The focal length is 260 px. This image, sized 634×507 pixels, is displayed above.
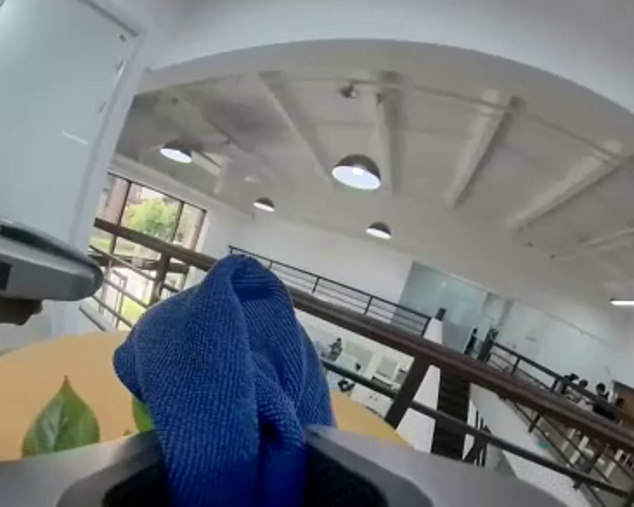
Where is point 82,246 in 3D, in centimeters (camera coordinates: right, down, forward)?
(-155.9, -10.7, 133.4)

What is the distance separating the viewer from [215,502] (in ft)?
0.174

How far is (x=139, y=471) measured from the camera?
44 mm

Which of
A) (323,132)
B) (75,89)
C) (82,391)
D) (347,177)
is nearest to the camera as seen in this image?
(82,391)

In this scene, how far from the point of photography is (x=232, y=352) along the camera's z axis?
0.081m

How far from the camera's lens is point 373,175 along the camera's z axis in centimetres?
262.5

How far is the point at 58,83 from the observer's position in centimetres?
97.0

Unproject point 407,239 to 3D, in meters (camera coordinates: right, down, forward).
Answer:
(2.009, -0.326, 5.931)

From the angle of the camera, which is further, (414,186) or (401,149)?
(414,186)

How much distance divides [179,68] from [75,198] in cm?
111.4

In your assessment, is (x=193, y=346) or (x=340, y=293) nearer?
(x=193, y=346)

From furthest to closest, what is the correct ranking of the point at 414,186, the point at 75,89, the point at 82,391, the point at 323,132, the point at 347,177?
the point at 414,186, the point at 323,132, the point at 347,177, the point at 75,89, the point at 82,391

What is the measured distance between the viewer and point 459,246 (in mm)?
5653

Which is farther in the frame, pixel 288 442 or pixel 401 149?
pixel 401 149

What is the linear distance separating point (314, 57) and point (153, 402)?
1.602 metres

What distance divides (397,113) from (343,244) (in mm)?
3240

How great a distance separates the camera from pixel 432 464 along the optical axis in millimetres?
62

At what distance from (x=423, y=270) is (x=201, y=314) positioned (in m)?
6.460

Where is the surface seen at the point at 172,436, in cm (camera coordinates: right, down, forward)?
(-4.0, 5.3, 5.6)

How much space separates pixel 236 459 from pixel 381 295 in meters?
6.297

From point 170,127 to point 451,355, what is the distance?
18.098 ft

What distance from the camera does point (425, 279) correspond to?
19.735ft

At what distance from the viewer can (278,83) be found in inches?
137.32
